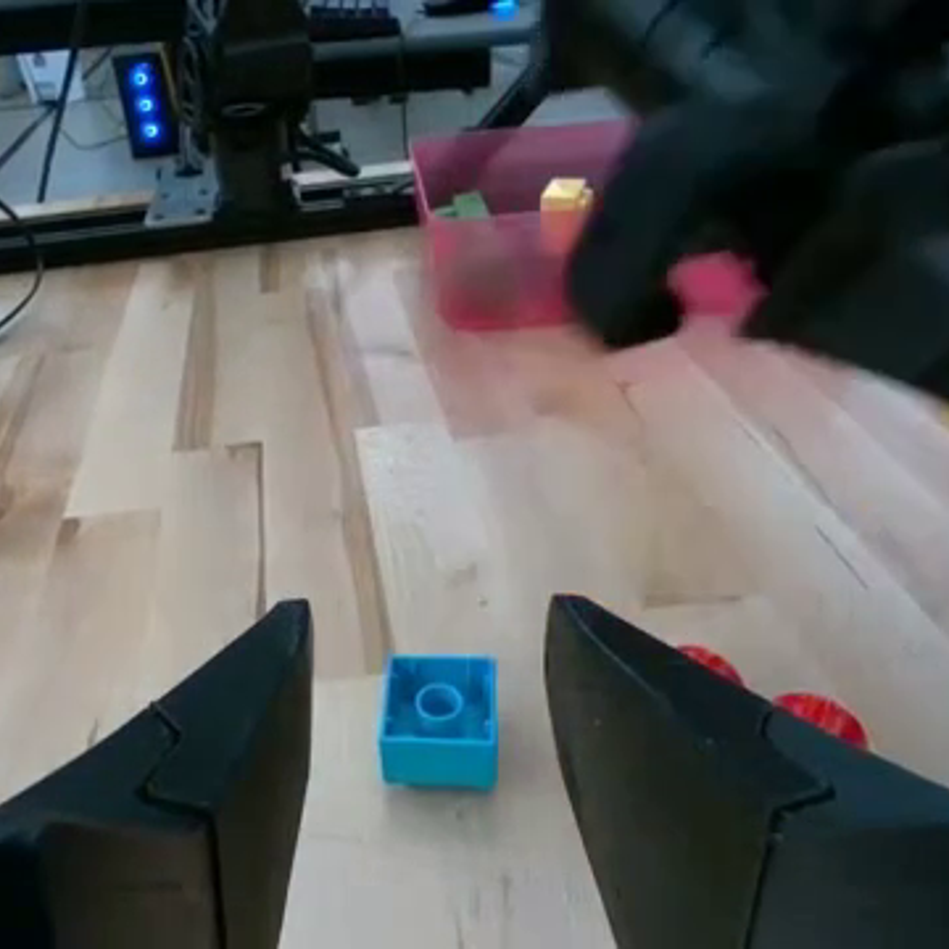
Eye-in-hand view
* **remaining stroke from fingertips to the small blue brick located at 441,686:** 11.4 cm
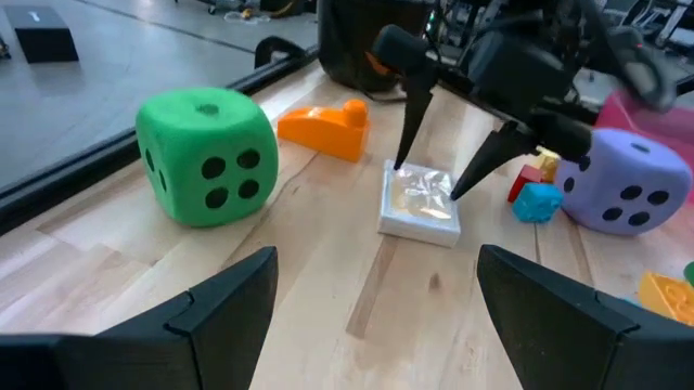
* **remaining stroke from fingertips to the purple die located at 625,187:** 20.0 cm
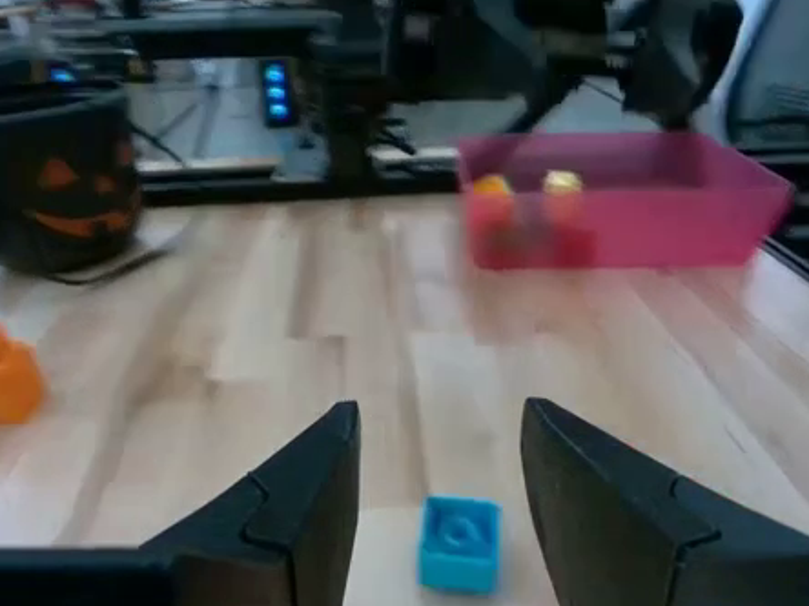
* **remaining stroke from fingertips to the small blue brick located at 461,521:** 10.6 cm
